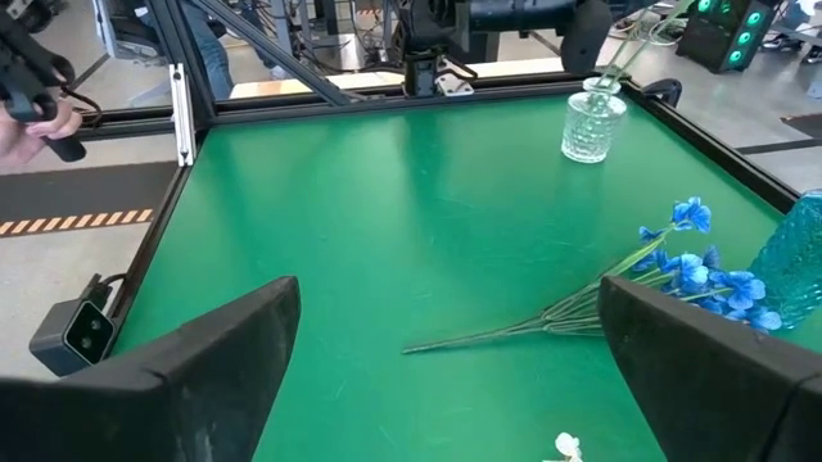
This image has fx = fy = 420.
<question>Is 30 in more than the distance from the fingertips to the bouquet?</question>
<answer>yes</answer>
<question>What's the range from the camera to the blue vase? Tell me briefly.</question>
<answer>Looking through the camera, the blue vase is about 13.3 in away.</answer>
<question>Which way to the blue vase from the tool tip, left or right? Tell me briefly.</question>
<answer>To grasp the blue vase, the jaws have to slide right.</answer>
